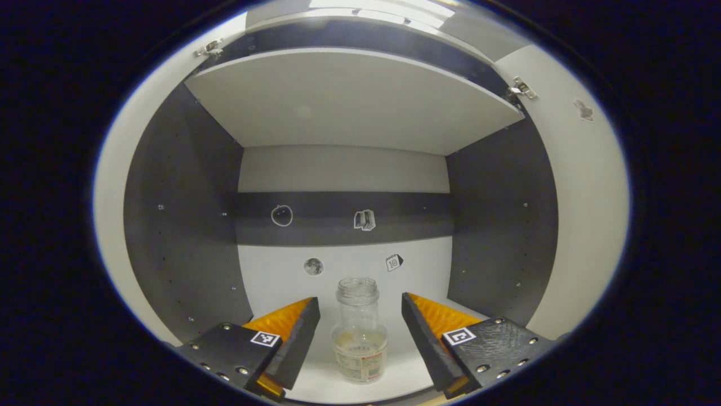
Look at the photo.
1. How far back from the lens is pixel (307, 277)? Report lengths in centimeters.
about 35.9cm
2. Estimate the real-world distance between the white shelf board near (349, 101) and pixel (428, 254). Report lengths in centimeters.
about 42.0cm
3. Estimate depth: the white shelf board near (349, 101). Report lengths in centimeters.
about 22.9cm
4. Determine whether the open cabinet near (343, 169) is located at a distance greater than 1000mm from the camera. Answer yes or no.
no
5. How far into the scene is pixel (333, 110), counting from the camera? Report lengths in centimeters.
about 25.2cm
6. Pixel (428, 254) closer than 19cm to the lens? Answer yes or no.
no
